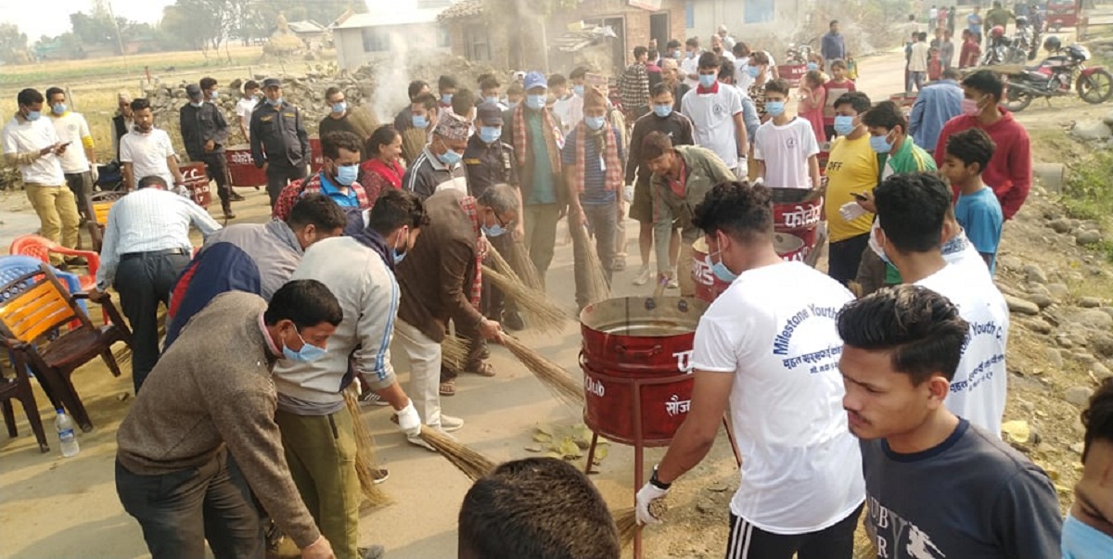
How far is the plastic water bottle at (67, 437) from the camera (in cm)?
516.4
